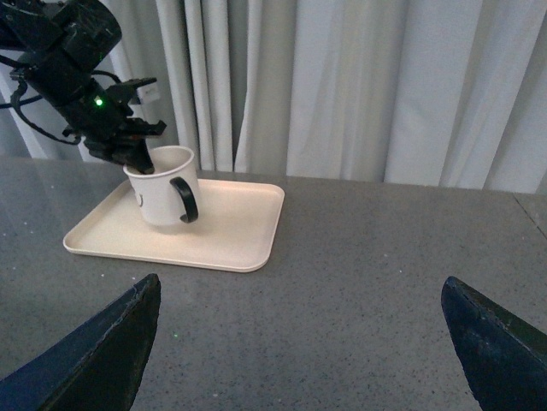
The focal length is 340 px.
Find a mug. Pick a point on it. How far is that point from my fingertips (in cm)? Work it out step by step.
Where the fingertips would meet: at (300, 286), depth ≈ 10.0 cm
Mug: at (167, 194), depth ≈ 46.6 cm
Ahead = object depth - fingertip depth = 46.6 - 10.0 = 36.6 cm
Right of the fingertips ≈ -15.3 cm
Down from the fingertips ≈ -4.3 cm
Straight-line distance = √(ahead² + right² + down²) = √(36.6² + (-15.3)² + (-4.3)²) = 39.9 cm
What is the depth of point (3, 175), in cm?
69.3
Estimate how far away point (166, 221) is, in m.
0.494
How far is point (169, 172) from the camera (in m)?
0.445
